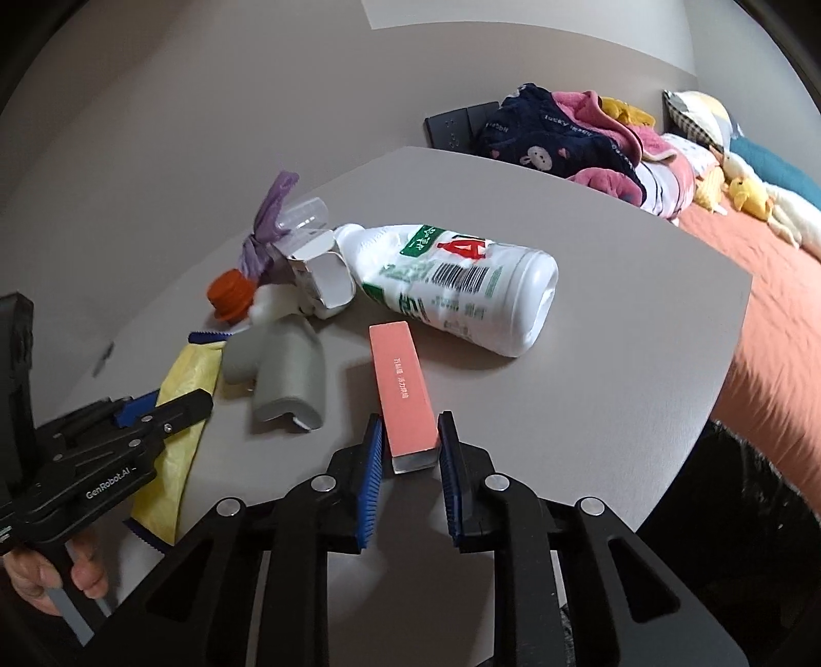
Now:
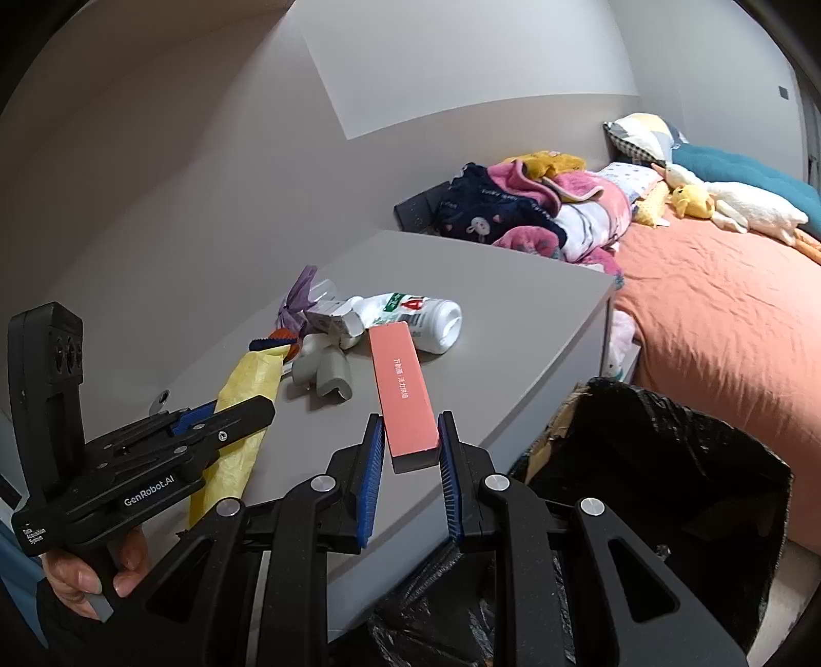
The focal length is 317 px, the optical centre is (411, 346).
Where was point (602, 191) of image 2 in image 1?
[674, 156]
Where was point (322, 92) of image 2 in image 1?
out of view
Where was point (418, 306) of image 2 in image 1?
[478, 252]
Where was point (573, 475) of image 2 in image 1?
hidden
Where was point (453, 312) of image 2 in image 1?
[552, 278]
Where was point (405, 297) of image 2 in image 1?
[445, 235]
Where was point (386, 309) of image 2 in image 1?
[407, 252]
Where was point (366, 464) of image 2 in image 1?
on the gripper
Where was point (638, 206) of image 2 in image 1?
[697, 184]
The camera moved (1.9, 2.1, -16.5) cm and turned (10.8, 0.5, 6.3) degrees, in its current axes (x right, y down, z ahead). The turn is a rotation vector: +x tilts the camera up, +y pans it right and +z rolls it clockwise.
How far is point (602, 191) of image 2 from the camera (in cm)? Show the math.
In image 1: (674, 156)
Lens distortion: too large to triangulate
Estimated depth ≈ 65.5 cm
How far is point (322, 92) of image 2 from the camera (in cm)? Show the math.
In image 1: out of view, so can't triangulate
Estimated depth ≈ 44.5 cm
